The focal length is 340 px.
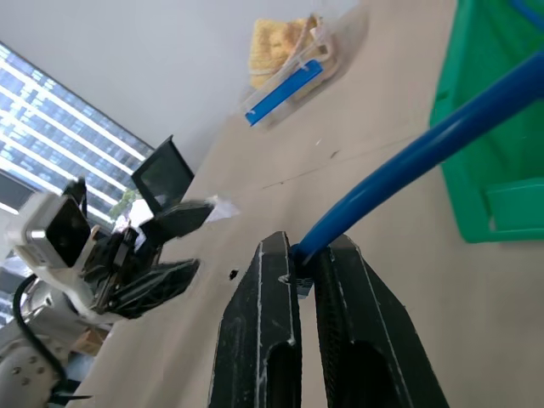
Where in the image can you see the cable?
(408, 162)

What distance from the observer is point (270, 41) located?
0.490 meters

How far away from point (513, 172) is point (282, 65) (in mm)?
393

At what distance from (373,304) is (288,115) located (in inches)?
19.20

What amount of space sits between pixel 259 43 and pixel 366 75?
182 mm

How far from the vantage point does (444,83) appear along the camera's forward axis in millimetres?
165

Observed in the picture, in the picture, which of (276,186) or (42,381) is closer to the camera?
(42,381)

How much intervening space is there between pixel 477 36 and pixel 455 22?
15 mm

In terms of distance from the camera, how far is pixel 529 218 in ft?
0.502

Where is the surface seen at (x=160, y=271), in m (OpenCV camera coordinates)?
(-0.076, 0.048, 0.237)

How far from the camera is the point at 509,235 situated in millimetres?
159

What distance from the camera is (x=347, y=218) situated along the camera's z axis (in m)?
0.072

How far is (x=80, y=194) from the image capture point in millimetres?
259

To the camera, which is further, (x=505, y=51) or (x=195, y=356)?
(x=195, y=356)

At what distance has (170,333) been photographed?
1.329 feet

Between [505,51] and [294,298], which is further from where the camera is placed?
[505,51]

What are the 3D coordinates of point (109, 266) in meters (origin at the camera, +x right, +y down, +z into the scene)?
(-0.118, 0.046, 0.249)

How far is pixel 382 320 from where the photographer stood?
6.2 cm
